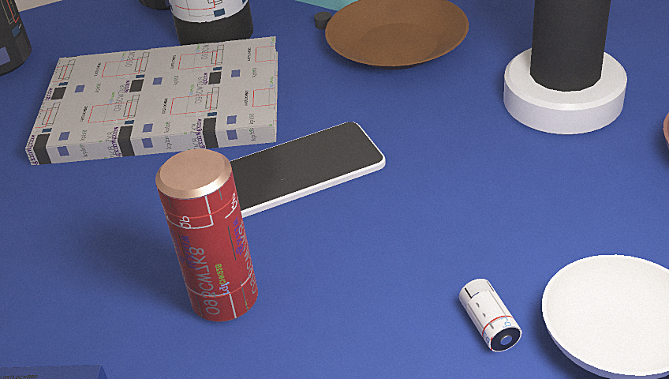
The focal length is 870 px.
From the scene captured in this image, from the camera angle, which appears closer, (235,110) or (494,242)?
(494,242)

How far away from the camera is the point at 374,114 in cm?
85.6

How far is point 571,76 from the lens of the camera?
786 mm

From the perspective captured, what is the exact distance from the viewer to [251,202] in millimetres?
760

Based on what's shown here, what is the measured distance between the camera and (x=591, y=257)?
0.641m

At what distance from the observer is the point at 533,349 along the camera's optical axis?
62.2 cm

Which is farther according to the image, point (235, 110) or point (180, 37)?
point (180, 37)

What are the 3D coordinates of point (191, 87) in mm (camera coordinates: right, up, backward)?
(-146, 104, -886)

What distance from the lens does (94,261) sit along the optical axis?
0.733 m

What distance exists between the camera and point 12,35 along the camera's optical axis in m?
0.960

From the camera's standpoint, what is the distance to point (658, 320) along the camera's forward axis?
62.4 centimetres

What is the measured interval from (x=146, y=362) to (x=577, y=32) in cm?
45.4

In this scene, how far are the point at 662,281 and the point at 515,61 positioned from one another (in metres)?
0.293

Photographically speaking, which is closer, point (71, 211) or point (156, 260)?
point (156, 260)

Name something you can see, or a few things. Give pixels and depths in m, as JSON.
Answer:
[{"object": "book", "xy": [158, 102], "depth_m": 0.871}, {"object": "plate", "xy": [396, 31], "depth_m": 0.964}, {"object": "phone", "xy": [304, 166], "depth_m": 0.791}, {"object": "battery", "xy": [490, 315], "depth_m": 0.617}]

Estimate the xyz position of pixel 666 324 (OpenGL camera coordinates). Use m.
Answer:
(0.237, -0.097, -0.619)

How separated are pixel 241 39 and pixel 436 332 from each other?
1.542ft

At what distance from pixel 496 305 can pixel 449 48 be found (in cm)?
35.6
